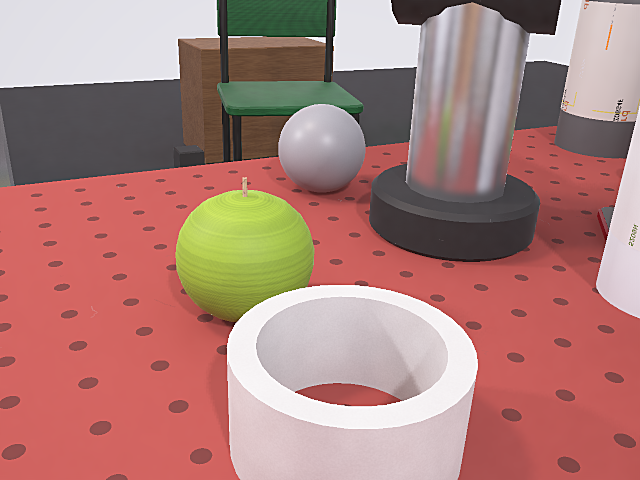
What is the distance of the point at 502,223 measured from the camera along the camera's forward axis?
42.0cm

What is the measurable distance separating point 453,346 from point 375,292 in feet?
0.166

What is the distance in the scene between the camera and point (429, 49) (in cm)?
41.4

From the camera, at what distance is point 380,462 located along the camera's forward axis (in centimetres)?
21.3

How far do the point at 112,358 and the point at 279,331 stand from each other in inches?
3.85

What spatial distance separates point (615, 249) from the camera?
37.9cm

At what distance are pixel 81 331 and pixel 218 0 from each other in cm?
201.0

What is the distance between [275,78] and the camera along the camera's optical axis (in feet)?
9.381

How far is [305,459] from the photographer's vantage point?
215mm

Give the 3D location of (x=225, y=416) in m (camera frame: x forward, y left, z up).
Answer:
(0.280, 0.042, -0.079)

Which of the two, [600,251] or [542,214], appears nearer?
[600,251]

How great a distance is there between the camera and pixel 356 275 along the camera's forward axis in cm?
40.8

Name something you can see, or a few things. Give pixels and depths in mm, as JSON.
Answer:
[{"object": "ball", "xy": [321, 148], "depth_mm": 500}]

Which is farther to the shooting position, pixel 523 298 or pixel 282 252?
pixel 523 298

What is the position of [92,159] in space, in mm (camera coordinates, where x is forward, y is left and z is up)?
(2870, 1038, 367)

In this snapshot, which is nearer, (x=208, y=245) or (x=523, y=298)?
(x=208, y=245)

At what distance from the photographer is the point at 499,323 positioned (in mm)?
360

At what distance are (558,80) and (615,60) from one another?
5052 mm
